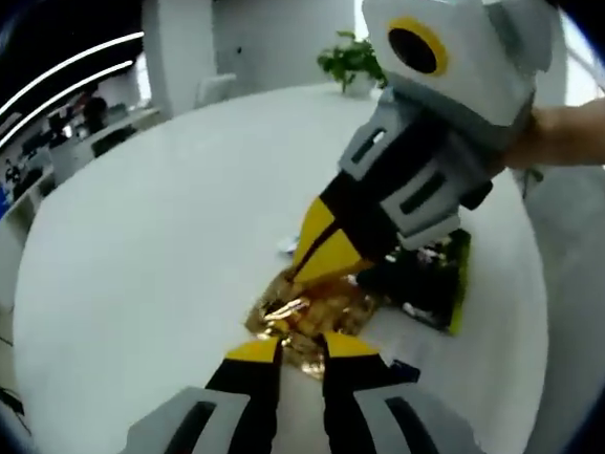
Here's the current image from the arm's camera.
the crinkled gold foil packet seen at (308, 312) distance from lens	131 millimeters.
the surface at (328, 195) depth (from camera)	128 millimeters.
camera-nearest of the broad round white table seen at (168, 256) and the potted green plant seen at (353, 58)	The broad round white table.
